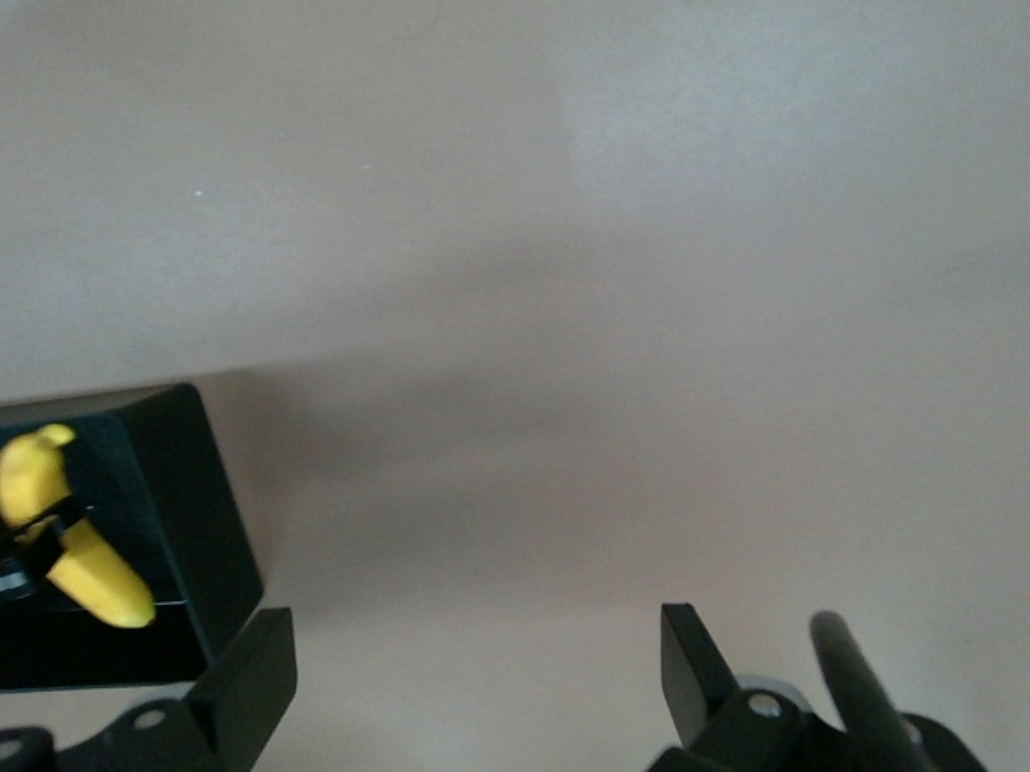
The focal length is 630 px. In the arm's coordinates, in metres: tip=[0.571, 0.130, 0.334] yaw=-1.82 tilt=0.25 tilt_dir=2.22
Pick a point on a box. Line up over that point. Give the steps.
Box: at (201, 515)
Spot straight below the gripper: (569, 332)
Offset right in the picture ≈ -0.292 m
Offset up in the picture ≈ -0.142 m
Picture right, in the arm's axes = (cos(yaw), sin(yaw)) = (cos(-1.82), sin(-1.82)) = (-0.247, -0.969)
Picture up, in the arm's axes = (-sin(yaw), cos(yaw)) = (0.969, -0.247)
Move = offset right × picture right + offset up × picture up = -0.292 × (-0.247, -0.969) + (-0.142) × (0.969, -0.247) = (-0.065, 0.318) m
New position = tip + move = (0.571, 0.130) + (-0.065, 0.318) = (0.506, 0.448) m
Distance to move = √((-0.065)² + 0.318²) = 0.325 m
Lined up before the move (within 0.02 m)? 0.325 ≥ 0.02, so no
